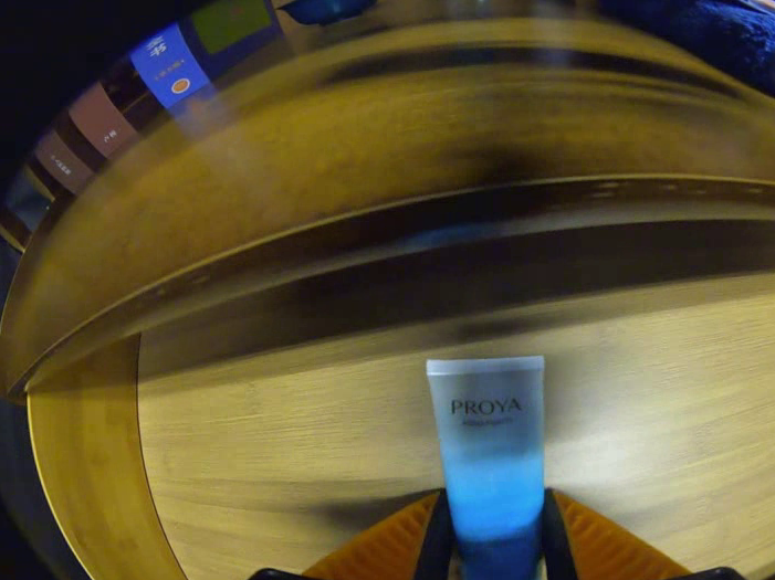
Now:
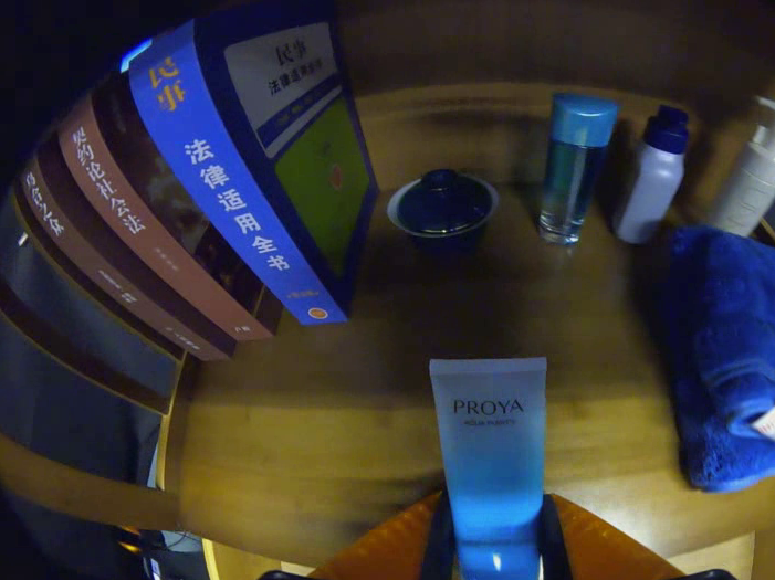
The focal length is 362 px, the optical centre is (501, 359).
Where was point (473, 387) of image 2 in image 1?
moved
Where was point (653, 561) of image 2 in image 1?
on the gripper
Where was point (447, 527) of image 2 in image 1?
on the gripper
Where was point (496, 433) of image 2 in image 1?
moved
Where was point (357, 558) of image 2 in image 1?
on the gripper
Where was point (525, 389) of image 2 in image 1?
moved
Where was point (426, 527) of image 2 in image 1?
on the gripper
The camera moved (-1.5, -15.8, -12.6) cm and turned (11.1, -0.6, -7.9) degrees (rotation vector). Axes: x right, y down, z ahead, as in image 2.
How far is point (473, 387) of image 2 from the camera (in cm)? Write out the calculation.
Match in image 1: it moved, so can't triangulate
Depth by eye ≈ 11.5 cm
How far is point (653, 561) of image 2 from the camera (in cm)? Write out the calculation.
Match in image 1: it moves with the camera, so can't triangulate
Depth by eye ≈ 8.2 cm
